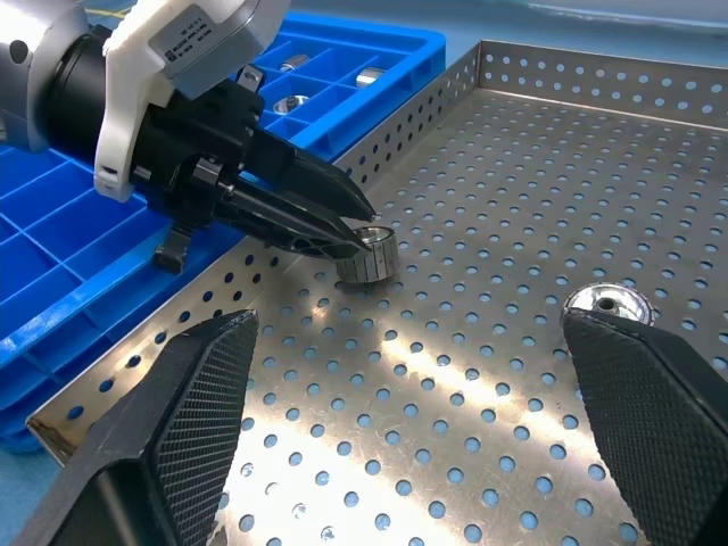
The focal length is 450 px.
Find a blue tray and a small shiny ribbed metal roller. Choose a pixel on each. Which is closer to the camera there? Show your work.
Blue tray: at (61, 226), depth ≈ 29.0 cm
Small shiny ribbed metal roller: at (375, 266), depth ≈ 24.6 cm
Depths: 24.6 < 29.0
Closer to the camera: small shiny ribbed metal roller
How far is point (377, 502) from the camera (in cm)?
18.3
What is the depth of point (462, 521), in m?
0.174
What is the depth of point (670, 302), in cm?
23.4
